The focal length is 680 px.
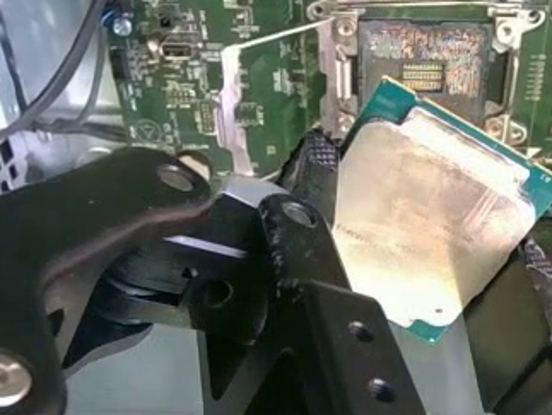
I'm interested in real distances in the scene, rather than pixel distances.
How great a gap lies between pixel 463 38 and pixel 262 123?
0.102 m

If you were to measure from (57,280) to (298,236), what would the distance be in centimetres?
3.8

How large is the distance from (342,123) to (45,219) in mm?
245

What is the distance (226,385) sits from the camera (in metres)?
0.107

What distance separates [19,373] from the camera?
65 millimetres

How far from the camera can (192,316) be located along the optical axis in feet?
0.351

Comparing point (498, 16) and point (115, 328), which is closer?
point (115, 328)

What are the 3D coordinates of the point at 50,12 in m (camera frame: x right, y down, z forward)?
(-0.102, -0.089, 0.335)

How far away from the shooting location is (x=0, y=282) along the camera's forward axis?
0.246 feet

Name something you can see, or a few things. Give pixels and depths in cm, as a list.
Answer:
- cpu cover [276, 91]: 32.4 cm

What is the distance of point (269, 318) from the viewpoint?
96 mm

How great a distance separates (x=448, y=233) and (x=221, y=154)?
218 mm

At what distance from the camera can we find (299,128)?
0.332 meters

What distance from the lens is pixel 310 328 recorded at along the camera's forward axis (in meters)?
0.083

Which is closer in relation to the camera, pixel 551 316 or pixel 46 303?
pixel 46 303

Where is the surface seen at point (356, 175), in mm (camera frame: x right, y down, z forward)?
(16, -6, 137)

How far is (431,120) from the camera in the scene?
0.132 meters
